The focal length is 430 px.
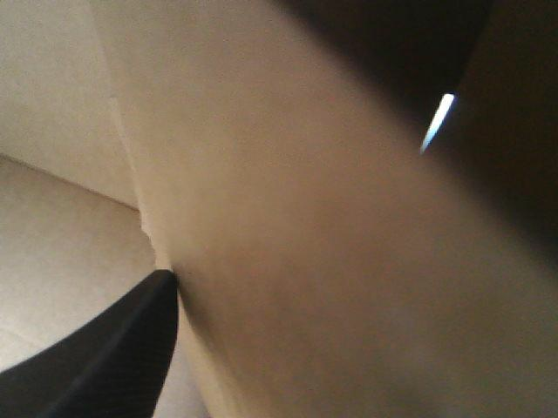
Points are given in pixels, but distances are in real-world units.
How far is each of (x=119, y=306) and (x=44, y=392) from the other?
31 millimetres

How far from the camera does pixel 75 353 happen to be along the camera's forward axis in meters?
0.077

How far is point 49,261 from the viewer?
0.696 ft

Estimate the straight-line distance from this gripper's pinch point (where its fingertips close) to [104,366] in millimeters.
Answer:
57

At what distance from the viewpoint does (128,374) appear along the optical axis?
87mm

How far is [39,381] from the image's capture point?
6.7 cm

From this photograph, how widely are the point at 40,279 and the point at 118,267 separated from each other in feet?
0.115

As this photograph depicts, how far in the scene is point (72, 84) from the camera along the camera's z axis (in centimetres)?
25.8

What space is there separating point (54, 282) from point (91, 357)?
0.150m

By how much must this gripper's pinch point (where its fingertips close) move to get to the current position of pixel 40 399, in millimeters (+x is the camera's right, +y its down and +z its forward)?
(-35, -2, -61)

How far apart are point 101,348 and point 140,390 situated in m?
0.022

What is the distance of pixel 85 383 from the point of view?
0.068 m

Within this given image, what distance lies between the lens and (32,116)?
26.0 centimetres

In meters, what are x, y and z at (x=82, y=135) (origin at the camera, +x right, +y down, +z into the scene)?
(-0.114, -0.031, 0.253)

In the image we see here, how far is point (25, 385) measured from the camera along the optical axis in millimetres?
66

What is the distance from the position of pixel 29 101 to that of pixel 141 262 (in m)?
0.130

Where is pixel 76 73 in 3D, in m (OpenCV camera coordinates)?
(-0.119, -0.068, 0.257)

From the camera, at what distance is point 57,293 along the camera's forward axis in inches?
8.01

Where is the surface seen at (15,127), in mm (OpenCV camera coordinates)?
(-157, -36, 260)

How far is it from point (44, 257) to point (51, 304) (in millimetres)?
26
